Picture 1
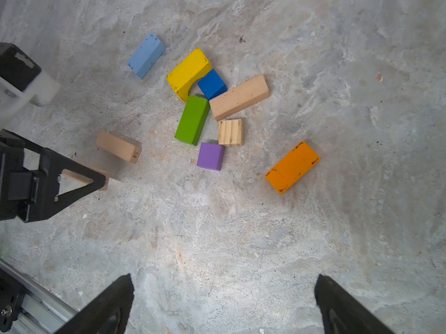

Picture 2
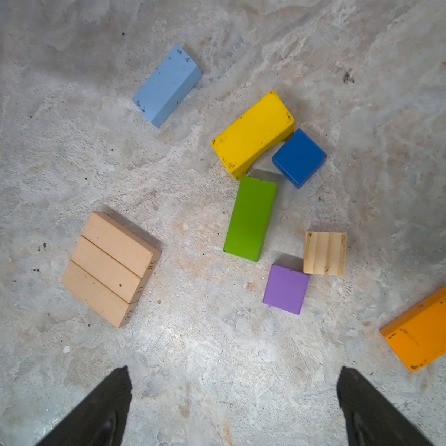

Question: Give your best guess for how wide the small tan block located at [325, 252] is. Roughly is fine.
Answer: roughly 0.03 m

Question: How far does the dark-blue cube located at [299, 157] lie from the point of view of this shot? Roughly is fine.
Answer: roughly 0.19 m

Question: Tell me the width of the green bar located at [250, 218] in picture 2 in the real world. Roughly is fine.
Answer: roughly 0.03 m

